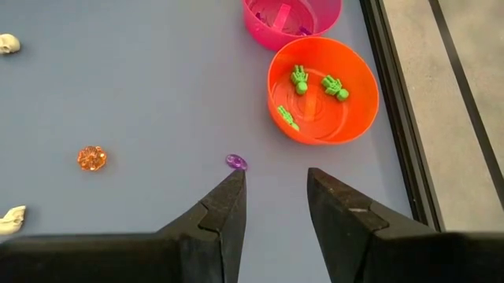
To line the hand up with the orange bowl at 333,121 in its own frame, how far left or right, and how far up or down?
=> The in-plane displacement from the gripper axis to the orange bowl at 333,121 amounts to 8.4 cm right and 2.7 cm down.
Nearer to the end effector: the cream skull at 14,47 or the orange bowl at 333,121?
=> The orange bowl is closer.
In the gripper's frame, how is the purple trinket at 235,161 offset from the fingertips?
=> It's 2.7 cm left, 5.7 cm down and 14.4 cm forward in the gripper's frame.
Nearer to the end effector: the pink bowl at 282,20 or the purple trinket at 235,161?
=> The purple trinket is closer.
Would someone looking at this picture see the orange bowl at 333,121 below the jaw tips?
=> No.
